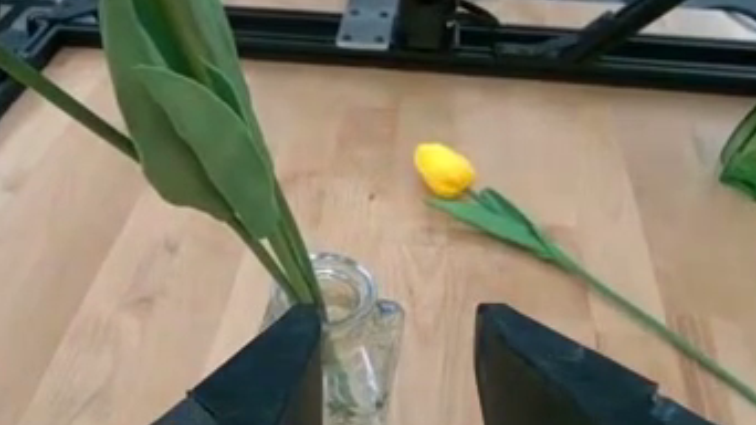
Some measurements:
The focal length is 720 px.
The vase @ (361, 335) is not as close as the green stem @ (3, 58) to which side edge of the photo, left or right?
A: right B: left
B
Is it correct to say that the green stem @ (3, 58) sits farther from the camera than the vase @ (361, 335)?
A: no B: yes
A
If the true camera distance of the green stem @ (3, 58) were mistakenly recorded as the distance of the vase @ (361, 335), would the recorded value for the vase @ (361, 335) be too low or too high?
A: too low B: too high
A
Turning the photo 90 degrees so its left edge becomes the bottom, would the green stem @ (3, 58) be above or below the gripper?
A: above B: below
B
